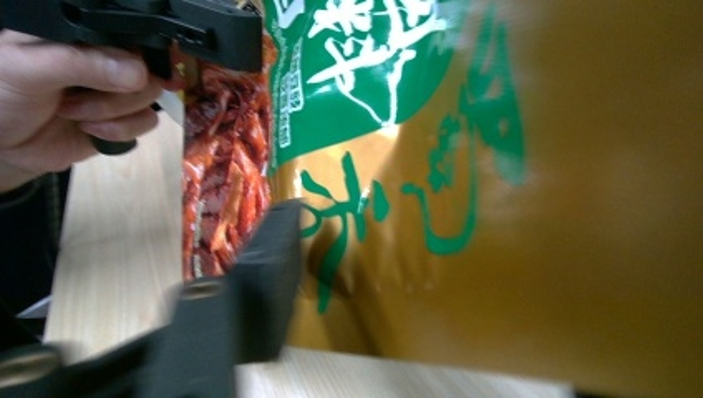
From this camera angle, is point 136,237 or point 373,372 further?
point 136,237

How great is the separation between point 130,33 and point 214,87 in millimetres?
39

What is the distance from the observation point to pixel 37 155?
20.8cm

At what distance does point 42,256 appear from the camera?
3.230 feet

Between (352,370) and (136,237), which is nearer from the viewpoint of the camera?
(352,370)

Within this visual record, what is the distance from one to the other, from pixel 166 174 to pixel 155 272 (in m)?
0.14

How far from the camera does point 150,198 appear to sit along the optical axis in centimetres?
34.3

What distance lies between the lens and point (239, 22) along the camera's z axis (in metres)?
0.14

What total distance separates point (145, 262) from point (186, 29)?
198 millimetres

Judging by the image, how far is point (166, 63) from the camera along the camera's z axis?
17.9 cm

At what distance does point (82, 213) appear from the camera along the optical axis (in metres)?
0.36

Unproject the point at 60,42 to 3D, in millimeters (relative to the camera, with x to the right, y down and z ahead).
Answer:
(-124, -67, 153)

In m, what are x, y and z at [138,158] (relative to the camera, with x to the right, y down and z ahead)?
(-0.248, -0.047, 0.418)

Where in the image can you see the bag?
(513, 206)

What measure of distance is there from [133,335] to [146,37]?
0.18m

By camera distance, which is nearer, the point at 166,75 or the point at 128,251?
the point at 166,75

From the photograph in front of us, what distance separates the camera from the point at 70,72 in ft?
0.53

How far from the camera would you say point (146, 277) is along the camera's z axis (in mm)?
262
